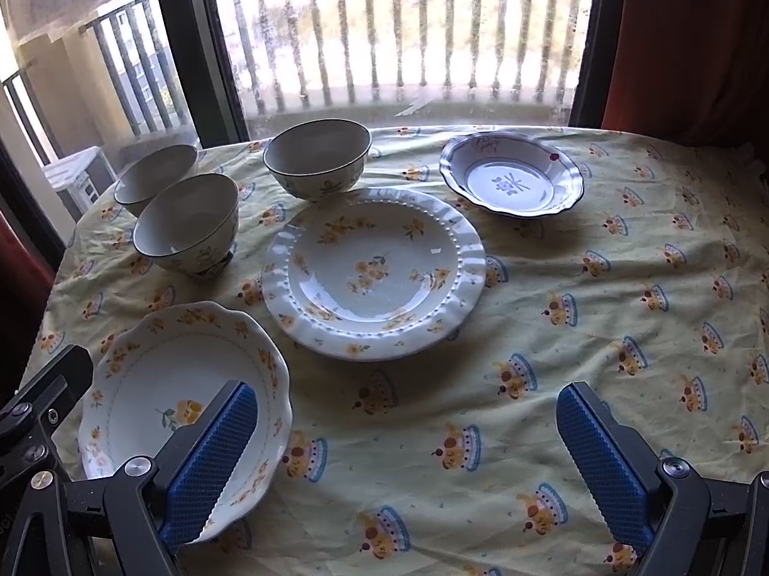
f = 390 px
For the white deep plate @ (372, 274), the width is 20.1cm.
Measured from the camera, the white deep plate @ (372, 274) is 37.6cm away.
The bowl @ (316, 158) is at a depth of 45.6cm.
